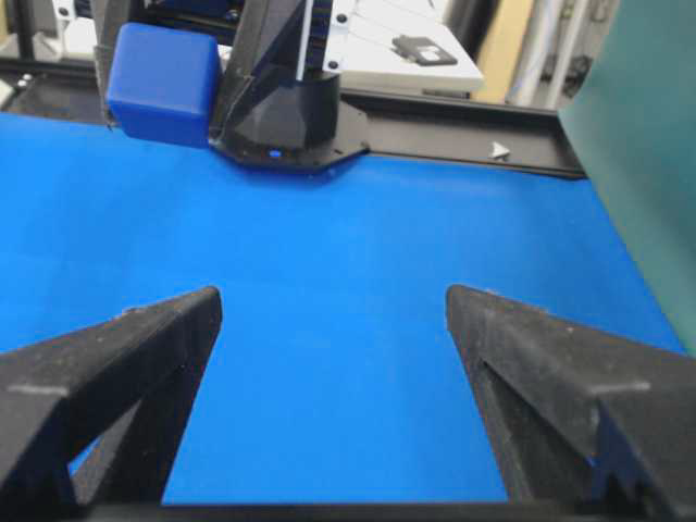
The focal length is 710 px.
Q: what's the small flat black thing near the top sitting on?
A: a white flat-topped object
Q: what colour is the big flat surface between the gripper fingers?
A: blue
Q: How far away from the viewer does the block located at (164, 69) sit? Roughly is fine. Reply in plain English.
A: The block located at (164, 69) sits about 280mm away.
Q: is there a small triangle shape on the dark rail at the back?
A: yes, there is
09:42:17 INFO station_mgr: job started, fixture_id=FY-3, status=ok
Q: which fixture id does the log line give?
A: FY-3
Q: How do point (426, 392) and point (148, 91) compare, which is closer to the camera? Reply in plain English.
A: Point (148, 91) is closest.
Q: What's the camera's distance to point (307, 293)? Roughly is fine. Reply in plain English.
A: About 590mm.
